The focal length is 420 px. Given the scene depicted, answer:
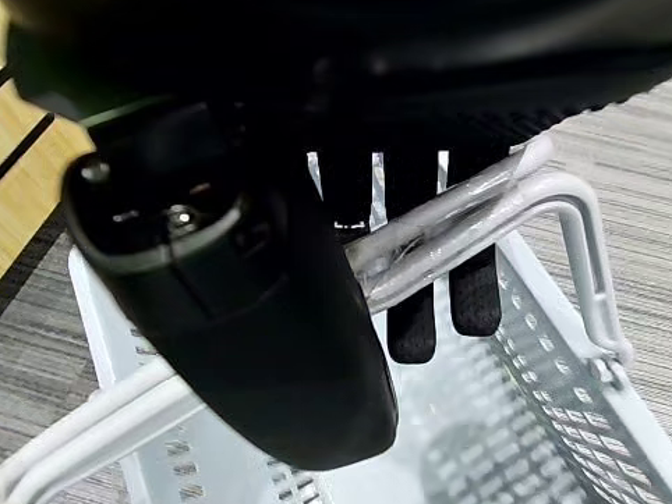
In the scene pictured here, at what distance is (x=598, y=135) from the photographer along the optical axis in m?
0.972

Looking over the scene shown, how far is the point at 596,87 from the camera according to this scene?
5.9 cm

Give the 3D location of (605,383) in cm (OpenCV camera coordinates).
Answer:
(12.6, 6.1, 18.3)

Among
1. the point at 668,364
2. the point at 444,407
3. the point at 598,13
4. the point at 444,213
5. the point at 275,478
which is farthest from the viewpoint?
the point at 668,364

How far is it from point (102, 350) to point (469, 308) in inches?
8.03

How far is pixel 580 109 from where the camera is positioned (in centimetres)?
6.5

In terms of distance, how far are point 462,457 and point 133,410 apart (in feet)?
1.185

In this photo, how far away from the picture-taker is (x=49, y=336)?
71.8 cm

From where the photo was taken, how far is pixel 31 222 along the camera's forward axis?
27.13 inches

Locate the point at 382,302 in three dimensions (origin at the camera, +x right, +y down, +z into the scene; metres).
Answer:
(0.012, 0.013, 0.105)

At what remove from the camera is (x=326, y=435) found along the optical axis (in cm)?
8.3

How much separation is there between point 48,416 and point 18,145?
38.9 centimetres

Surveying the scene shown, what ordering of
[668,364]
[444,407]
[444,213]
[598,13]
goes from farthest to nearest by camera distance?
[668,364]
[444,407]
[444,213]
[598,13]

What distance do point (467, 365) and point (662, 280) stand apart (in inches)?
21.43

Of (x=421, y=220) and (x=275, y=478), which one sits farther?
(x=275, y=478)

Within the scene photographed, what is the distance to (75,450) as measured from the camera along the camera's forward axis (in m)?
0.124

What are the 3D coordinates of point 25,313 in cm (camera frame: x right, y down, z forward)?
(-50.6, 10.4, 74.1)

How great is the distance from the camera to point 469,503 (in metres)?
0.362

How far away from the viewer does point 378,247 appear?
10.3 cm

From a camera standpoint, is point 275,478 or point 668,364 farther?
point 668,364

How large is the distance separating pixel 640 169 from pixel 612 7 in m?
1.081

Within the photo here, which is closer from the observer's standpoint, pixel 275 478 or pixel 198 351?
pixel 198 351

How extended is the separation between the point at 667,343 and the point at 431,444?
533 mm
